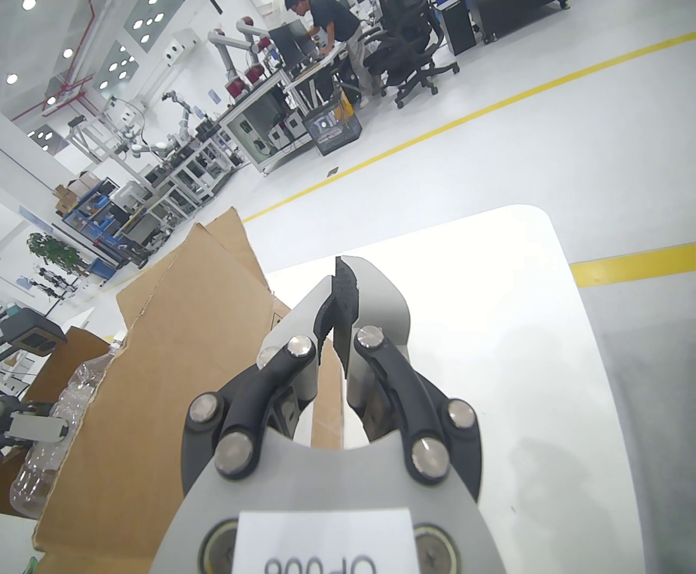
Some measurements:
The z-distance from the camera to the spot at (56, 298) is 4.33 m.
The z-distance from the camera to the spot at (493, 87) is 1.84 m.
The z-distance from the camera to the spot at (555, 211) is 1.03 m.
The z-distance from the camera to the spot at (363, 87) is 2.88 m.
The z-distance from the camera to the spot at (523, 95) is 1.60 m.
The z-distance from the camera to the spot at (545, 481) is 0.20 m.
